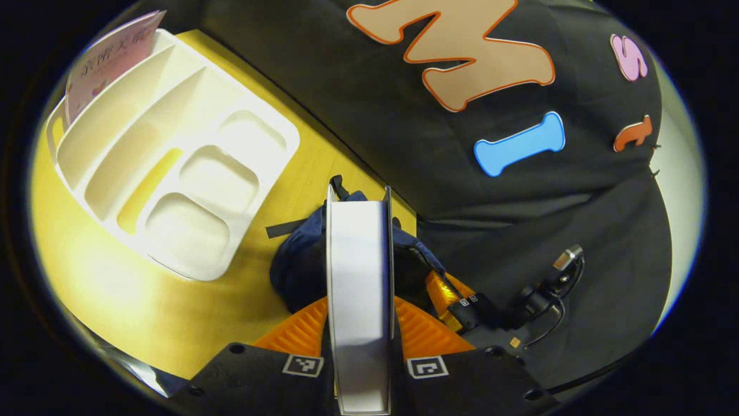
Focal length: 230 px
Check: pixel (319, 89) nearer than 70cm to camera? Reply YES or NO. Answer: YES
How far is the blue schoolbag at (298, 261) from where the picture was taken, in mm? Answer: Close to 399mm.
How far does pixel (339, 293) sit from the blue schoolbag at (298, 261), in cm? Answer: I get 32.1cm.
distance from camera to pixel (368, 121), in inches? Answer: Roughly 20.2in.
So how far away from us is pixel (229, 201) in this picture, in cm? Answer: I'd say 21.7cm.
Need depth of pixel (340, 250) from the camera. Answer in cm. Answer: 11.5cm, roughly.
